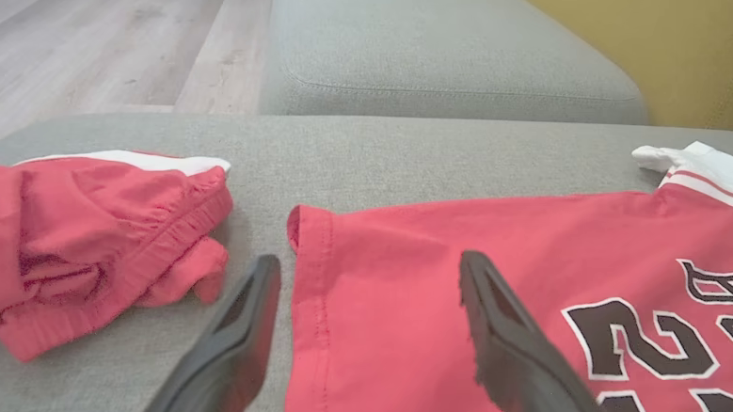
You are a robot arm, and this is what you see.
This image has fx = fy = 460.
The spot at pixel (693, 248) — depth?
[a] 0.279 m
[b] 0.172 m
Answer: [a] 0.279 m
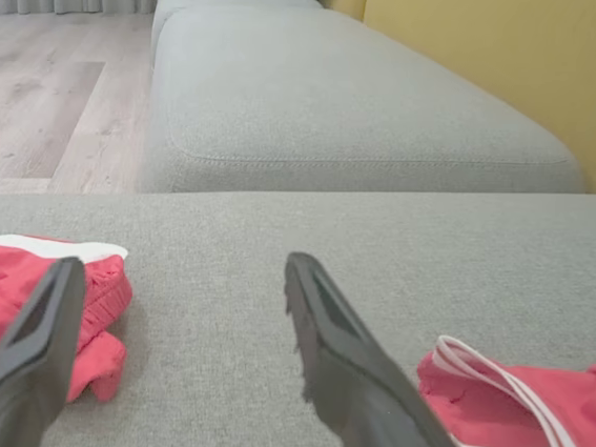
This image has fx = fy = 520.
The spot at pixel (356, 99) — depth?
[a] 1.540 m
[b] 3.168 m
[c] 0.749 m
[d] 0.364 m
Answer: [c] 0.749 m
